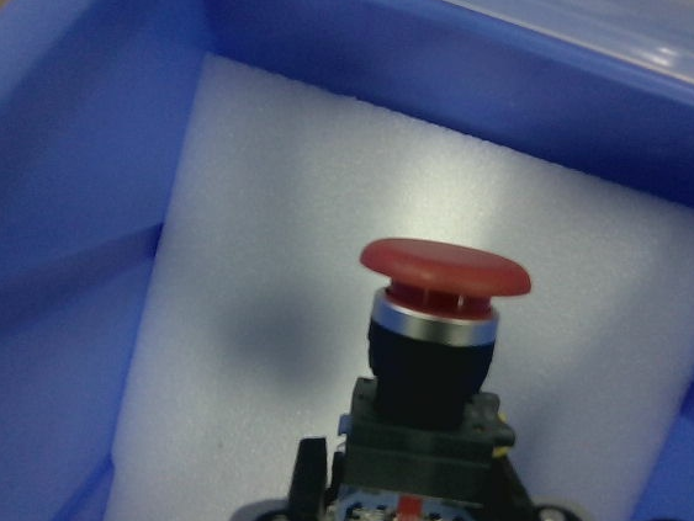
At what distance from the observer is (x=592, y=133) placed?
0.511ft

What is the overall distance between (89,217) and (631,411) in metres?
0.172

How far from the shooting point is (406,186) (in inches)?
7.01

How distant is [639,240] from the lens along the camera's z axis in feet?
0.583

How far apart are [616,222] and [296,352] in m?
0.109

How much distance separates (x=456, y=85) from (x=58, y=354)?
0.121 meters

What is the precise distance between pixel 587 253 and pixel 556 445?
0.065 metres

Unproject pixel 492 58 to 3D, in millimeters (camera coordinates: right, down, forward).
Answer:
(35, -49, 138)

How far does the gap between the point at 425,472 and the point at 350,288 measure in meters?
0.069

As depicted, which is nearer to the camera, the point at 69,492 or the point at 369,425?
the point at 369,425

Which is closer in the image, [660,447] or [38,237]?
[38,237]

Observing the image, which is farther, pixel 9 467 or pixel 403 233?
pixel 403 233

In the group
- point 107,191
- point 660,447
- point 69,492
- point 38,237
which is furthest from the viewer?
point 660,447

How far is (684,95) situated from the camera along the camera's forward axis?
0.130 meters

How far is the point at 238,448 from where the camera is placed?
0.631ft

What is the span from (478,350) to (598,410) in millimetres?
82

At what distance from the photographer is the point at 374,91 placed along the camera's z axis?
0.557 feet

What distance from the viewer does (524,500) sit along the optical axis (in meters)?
0.119

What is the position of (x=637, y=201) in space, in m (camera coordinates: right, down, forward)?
(0.090, -0.018, 0.176)

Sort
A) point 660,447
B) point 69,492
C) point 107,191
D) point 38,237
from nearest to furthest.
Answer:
point 38,237 < point 107,191 < point 69,492 < point 660,447

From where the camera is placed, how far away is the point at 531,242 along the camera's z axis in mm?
179

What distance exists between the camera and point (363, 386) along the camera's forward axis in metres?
0.142

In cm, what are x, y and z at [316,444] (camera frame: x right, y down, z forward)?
(-0.8, 4.9, 15.2)
